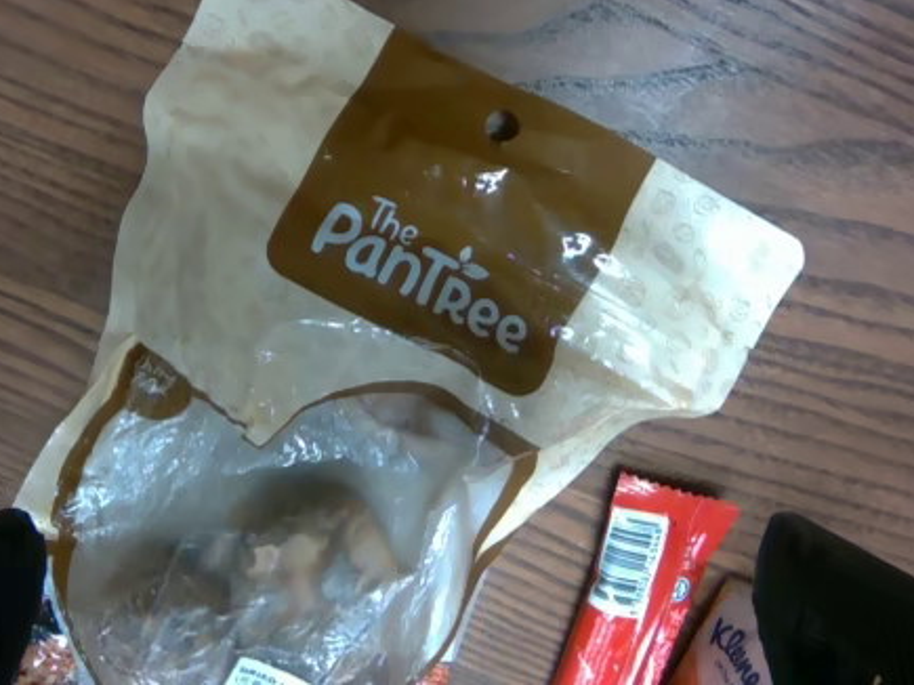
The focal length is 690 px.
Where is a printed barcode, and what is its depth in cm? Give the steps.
Pixel: (637, 528)
Opposite edges: (602, 555), (655, 569)
Size in the image = √((655 - 602)² + (569 - 555)²) = 55 px
Physical size ≈ 1.5 cm
Distance from the camera = focal length · physical size / size in the image = 690 · 1.5 / 55 = 18.8 cm
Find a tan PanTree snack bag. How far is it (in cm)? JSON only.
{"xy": [433, 286], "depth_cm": 15.3}
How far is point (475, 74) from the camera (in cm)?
16.0
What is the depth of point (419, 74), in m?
0.159
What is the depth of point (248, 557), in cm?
17.9
